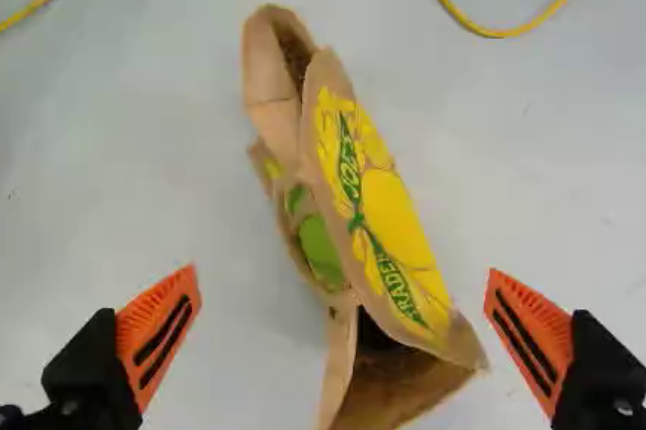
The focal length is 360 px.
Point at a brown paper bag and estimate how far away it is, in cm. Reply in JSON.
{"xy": [363, 213], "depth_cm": 45.5}
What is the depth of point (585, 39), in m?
0.62
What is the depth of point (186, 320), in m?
0.16
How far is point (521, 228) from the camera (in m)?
0.65
